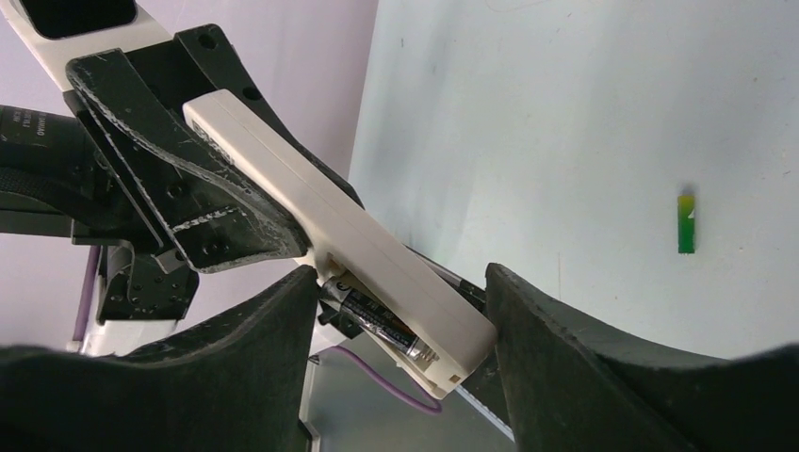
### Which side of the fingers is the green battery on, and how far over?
right 21.4 cm

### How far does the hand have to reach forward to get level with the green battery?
12.3 cm

